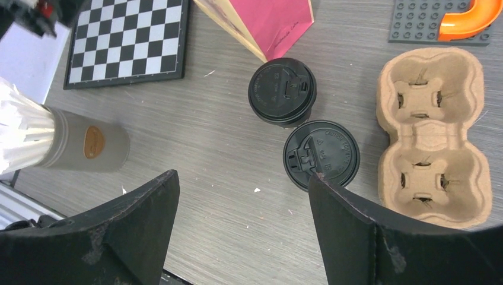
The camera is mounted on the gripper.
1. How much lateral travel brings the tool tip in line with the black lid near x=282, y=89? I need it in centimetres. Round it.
right: 5
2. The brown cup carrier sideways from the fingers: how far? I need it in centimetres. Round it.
right: 24
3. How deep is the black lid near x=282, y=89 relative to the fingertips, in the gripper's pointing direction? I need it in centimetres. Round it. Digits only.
18
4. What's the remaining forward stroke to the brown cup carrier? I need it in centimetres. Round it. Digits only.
11
